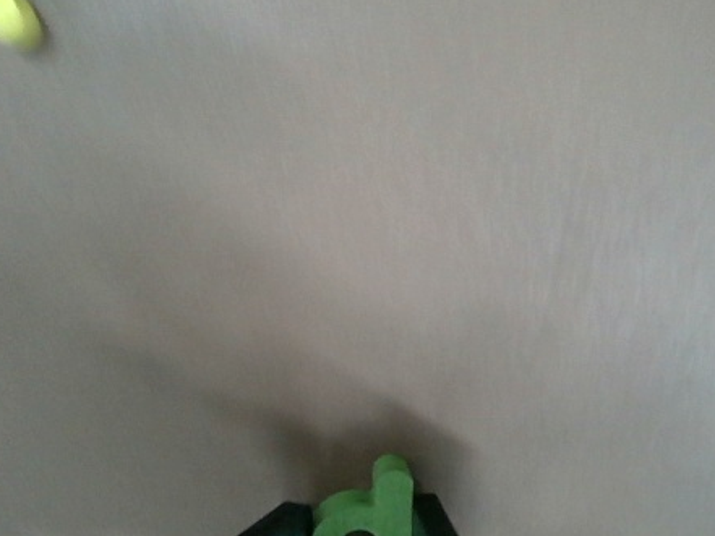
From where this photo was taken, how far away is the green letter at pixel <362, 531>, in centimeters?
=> About 15.2 centimeters.
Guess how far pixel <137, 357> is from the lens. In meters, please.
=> About 0.147 meters.
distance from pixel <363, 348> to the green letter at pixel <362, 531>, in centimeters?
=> About 4.7 centimeters.
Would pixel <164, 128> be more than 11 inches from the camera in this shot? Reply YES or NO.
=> NO.
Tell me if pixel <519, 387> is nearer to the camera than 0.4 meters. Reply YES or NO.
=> YES.
